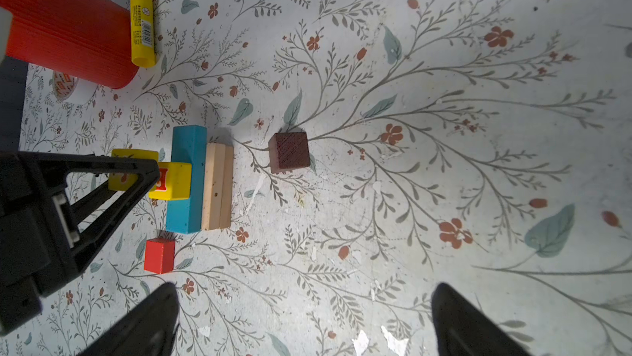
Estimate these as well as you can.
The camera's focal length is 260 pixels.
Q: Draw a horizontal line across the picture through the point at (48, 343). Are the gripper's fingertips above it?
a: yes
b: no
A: a
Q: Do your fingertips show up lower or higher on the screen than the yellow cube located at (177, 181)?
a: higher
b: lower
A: b
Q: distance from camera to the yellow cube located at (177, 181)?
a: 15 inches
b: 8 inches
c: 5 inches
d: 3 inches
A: b
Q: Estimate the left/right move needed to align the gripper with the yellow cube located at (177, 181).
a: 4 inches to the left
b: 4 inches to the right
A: a
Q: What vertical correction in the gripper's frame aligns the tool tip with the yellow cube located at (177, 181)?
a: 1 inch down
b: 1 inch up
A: a
